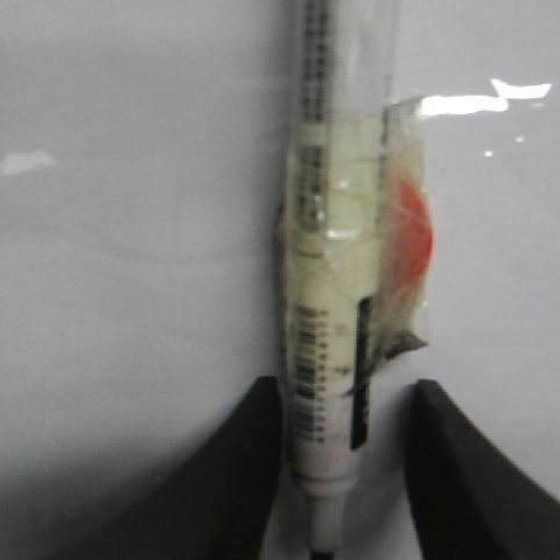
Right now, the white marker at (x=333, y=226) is 4.8 centimetres from the gripper tips.
